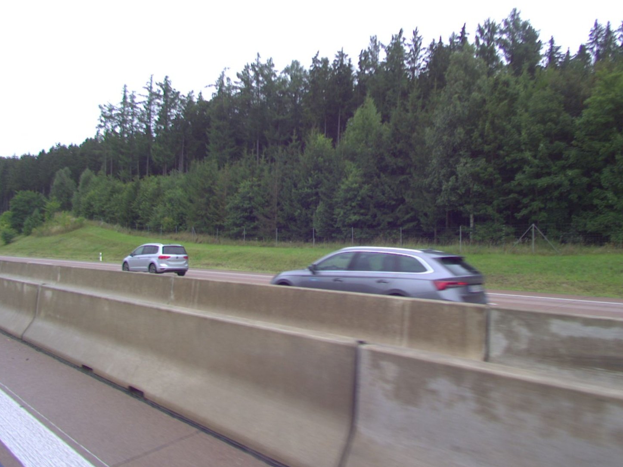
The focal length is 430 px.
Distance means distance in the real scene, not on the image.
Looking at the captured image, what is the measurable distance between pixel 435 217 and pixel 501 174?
233 inches

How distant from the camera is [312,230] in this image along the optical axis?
47035mm

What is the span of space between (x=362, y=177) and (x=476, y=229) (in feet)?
39.0

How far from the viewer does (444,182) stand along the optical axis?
34176 mm

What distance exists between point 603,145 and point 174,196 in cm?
5881

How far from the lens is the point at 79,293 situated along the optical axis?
35.2ft

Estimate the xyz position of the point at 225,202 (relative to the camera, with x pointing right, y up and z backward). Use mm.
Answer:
(-11722, 4166, -58501)

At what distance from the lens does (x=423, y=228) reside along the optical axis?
4048 centimetres

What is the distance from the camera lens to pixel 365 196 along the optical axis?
1565 inches

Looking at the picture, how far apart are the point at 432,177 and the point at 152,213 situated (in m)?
45.5

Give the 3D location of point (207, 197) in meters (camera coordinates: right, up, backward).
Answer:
(-14.43, 4.81, -59.74)

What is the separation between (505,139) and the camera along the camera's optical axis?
31.4 meters

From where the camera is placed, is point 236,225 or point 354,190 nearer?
point 354,190

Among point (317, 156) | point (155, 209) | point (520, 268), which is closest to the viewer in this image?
point (520, 268)

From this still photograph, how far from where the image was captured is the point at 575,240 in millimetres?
29756

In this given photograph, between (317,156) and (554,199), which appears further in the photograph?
(317,156)

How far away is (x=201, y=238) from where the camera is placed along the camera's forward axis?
57.6 metres

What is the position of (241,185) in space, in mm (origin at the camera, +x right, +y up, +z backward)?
(-8603, 5802, -53166)

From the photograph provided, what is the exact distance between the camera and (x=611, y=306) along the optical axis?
17.1 ft

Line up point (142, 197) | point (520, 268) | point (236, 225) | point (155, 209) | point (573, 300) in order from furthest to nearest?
1. point (142, 197)
2. point (155, 209)
3. point (236, 225)
4. point (520, 268)
5. point (573, 300)

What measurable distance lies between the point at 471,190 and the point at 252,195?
27.0 meters

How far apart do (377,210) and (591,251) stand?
1836 centimetres

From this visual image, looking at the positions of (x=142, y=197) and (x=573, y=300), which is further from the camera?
(x=142, y=197)
